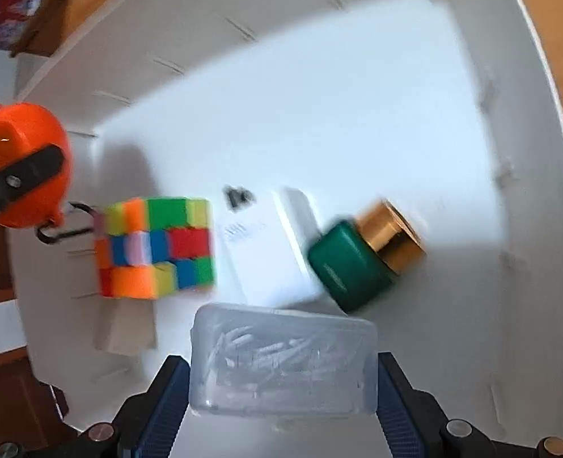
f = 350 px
Operator: Which sits in front relative to the camera, the surface at (174, 249) or the surface at (197, 154)? Return JSON.
Robot: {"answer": "surface at (174, 249)"}
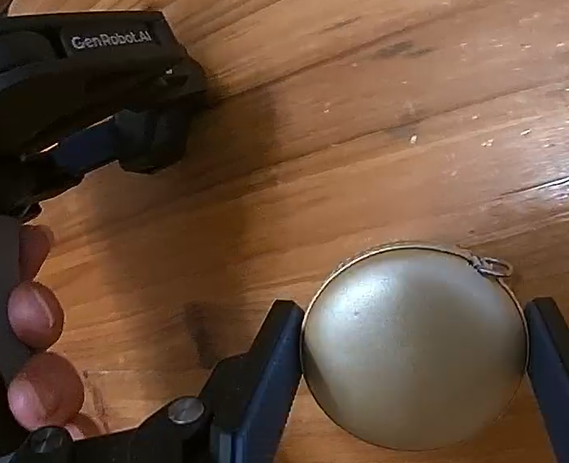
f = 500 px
Operator: Which sits in front relative to the camera, the surface at (527, 200) or the surface at (357, 364)? Return JSON.
Robot: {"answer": "surface at (357, 364)"}
